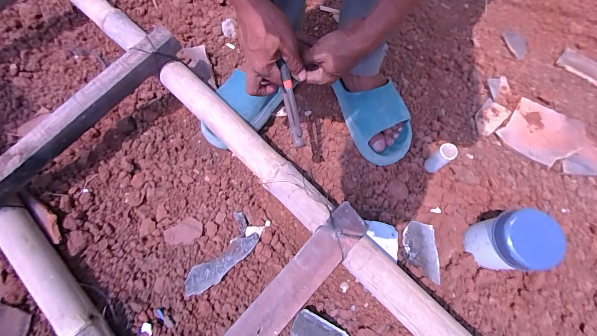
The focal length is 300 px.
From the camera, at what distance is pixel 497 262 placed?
1.666 ft

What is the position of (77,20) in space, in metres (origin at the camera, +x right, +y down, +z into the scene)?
(-0.552, -0.368, 0.741)

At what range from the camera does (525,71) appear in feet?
2.360

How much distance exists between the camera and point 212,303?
0.517 meters

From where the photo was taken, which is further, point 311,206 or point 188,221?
point 188,221

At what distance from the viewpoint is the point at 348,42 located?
39.7cm

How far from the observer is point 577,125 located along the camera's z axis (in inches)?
25.97

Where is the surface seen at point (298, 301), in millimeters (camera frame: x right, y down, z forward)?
(0, 178, 398)

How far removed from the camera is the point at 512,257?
448 mm

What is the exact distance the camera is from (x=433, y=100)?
0.685 metres

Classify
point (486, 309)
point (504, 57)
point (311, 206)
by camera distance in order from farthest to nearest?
point (504, 57) > point (486, 309) > point (311, 206)

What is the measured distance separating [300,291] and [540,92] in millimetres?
726

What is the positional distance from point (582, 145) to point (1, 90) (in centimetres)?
126.3

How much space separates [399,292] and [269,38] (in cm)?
39.7

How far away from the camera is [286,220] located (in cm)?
57.6

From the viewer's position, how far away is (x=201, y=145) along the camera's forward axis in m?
0.622

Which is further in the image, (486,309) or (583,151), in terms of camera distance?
(583,151)

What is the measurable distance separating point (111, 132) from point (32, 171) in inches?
6.02

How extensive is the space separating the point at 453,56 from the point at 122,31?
749 mm

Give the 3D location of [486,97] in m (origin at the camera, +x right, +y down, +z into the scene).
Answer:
(0.439, -0.165, 0.691)

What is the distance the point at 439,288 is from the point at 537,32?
2.365 feet

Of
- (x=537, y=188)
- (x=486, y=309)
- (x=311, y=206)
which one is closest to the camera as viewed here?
(x=311, y=206)

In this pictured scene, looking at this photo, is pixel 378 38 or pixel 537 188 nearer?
pixel 378 38
